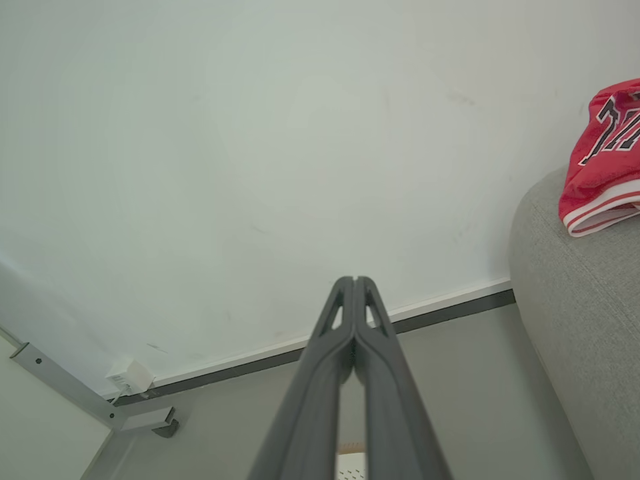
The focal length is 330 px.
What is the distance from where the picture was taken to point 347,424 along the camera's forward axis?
57.1 centimetres

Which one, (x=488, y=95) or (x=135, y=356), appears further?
(x=135, y=356)

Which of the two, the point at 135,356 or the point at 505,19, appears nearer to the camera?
the point at 505,19

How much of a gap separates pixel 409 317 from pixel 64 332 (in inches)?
36.56

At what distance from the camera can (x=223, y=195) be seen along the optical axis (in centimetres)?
63.7

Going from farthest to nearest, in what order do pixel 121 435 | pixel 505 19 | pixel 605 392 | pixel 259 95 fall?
pixel 121 435
pixel 259 95
pixel 505 19
pixel 605 392

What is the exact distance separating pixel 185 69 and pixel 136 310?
1.911 ft

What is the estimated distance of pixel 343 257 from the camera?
0.661 meters

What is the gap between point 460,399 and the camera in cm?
53.4

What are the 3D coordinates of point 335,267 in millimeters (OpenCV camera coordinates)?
(32, 57, 676)

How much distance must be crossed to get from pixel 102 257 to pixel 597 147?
896 mm

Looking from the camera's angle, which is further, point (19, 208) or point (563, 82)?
point (19, 208)

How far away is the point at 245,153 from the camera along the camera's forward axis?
58.8 centimetres

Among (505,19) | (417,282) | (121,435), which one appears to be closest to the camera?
(505,19)

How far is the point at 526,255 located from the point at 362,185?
0.299 m

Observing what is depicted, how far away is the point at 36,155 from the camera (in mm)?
664

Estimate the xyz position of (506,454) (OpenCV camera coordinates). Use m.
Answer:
(0.278, 0.322, 0.428)

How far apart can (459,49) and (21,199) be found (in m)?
0.873

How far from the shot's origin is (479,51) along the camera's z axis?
449 mm

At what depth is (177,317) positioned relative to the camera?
0.827 metres

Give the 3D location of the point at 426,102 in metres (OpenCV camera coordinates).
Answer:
(0.162, -0.210, 0.495)

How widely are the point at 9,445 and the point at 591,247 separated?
1.062 metres

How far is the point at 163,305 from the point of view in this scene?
2.663ft
